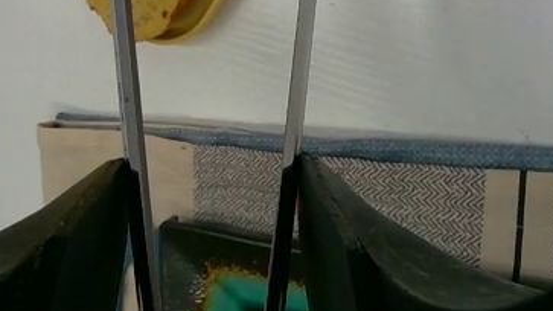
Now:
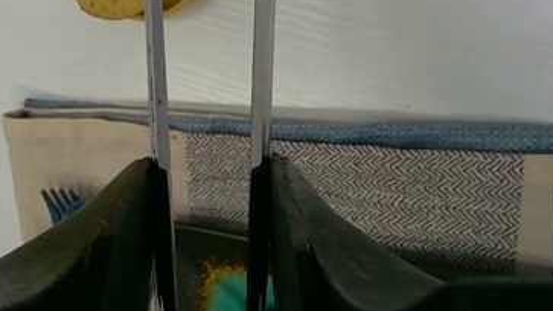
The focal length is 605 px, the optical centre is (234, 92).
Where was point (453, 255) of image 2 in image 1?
hidden
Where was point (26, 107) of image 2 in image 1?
[58, 119]
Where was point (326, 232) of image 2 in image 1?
on the gripper
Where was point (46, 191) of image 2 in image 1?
hidden
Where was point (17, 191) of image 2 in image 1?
[45, 195]
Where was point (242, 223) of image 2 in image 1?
[240, 227]
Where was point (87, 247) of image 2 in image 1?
on the gripper
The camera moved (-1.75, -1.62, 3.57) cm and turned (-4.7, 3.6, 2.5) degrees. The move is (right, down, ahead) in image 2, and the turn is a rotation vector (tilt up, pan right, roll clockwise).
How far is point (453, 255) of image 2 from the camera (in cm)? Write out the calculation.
Match in image 1: hidden, so can't triangulate
Depth by eye ≈ 23.9 cm
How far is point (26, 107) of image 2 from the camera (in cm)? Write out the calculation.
Match in image 1: (58, 119)
Lens distortion: small
Without the rotation = (58, 119) rotated by (4.7, -3.6, -2.5) degrees = (16, 78)
Parallax in y = 78 − 107 = -29 px
Pixels from centre = 78 − 92 = -14 px
Depth = (focal length × move down − pixels from centre × move ahead) / parallax = (605 × (-1.62) − (-14) × 3.57) / (-29) = (-980.1 − (-49.98)) / (-29) = -930.12 / (-29) = 32.1 cm
